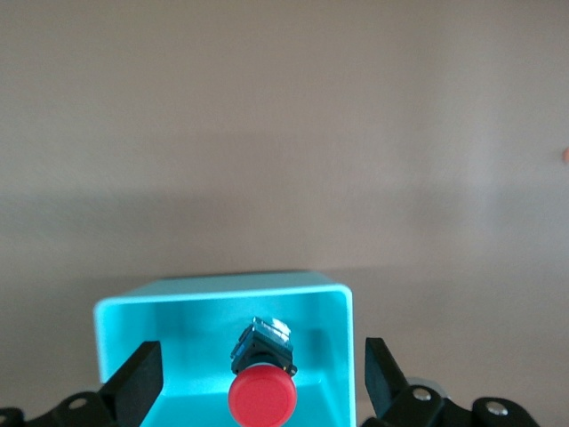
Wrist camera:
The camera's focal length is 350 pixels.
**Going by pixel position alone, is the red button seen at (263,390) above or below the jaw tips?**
Below.

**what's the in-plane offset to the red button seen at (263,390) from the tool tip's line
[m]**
Left 0.003 m and down 0.035 m.

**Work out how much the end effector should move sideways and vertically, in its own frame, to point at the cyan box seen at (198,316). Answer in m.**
Left 0.057 m and down 0.022 m.

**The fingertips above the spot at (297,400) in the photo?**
Yes.

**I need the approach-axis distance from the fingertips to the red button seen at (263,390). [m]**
0.021 m.

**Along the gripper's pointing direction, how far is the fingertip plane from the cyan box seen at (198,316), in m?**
0.097 m.

